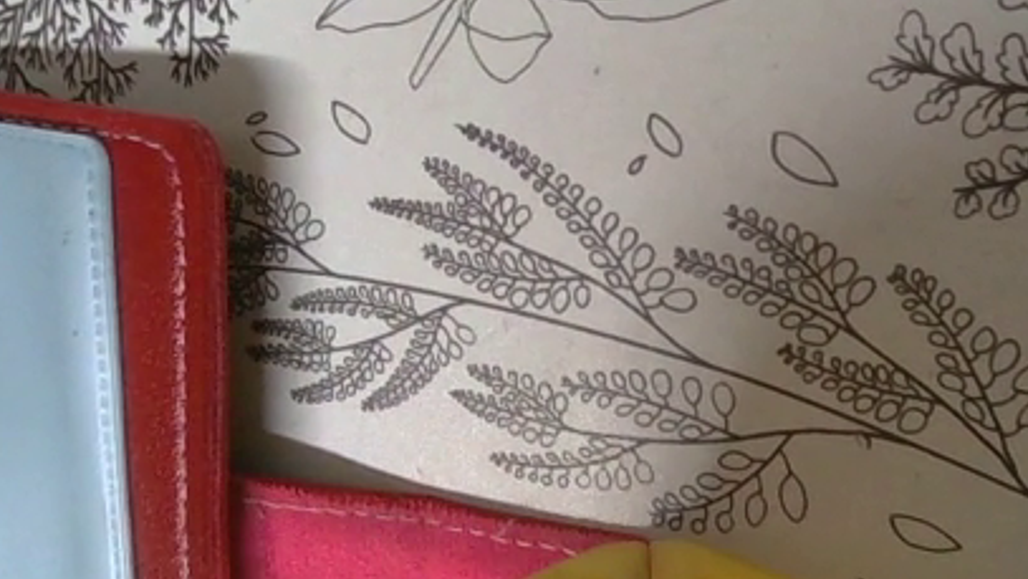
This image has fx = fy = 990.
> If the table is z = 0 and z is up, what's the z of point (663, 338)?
0.000 metres
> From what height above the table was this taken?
0.089 metres
